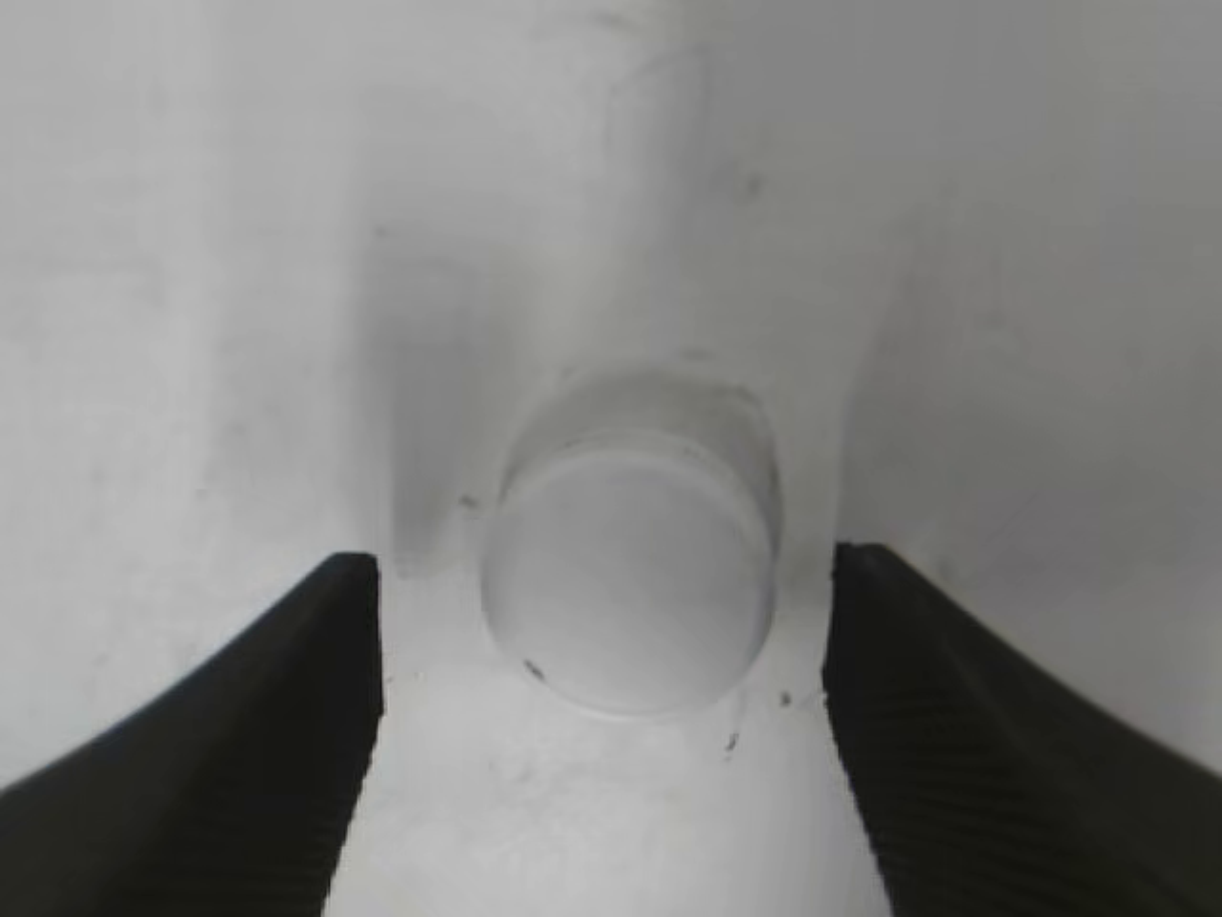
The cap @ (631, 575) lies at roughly 12 cm from the camera.
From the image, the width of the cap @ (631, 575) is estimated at 4 cm.
